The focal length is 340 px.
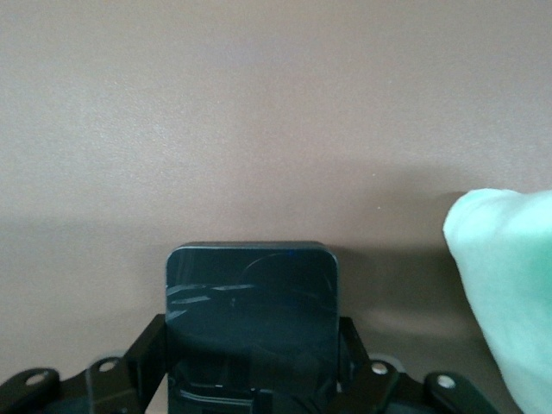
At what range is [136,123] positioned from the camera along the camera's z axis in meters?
0.166

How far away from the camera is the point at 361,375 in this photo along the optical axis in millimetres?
106

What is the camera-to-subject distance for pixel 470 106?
163mm

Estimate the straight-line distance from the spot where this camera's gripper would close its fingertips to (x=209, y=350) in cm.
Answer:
3.0

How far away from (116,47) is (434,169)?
17.0cm

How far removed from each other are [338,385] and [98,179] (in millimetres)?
147

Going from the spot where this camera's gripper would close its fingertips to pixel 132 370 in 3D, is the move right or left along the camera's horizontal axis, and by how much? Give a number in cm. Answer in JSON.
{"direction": "left", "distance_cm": 4.0}

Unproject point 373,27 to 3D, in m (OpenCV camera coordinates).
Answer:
(0.047, -0.090, 0.164)

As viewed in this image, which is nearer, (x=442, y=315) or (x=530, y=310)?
(x=530, y=310)

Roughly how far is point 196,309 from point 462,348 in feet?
0.428

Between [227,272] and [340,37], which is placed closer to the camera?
[227,272]

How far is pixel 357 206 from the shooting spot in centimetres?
16.4

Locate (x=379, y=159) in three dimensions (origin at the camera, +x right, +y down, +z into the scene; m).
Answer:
(0.050, -0.024, 0.164)

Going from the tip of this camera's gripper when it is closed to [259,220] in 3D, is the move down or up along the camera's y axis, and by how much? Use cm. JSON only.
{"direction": "up", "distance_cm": 5.4}

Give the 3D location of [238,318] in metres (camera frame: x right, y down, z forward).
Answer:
(-0.017, 0.046, 0.139)

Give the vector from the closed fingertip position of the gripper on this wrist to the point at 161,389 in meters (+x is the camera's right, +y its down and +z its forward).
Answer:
(-0.047, 0.030, 0.000)

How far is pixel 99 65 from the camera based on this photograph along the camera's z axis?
0.166m

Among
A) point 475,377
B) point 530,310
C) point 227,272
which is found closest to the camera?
point 530,310

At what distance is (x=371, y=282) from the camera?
0.164 meters

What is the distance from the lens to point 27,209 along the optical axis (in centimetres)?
16.7

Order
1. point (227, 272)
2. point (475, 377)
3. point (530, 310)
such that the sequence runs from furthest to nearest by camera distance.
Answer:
point (475, 377) > point (227, 272) > point (530, 310)

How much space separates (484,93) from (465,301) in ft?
0.337

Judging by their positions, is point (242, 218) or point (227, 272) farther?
point (242, 218)

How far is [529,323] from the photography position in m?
0.106

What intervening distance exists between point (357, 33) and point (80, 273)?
0.183 meters

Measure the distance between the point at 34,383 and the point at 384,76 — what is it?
0.604ft

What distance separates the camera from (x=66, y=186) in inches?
6.55
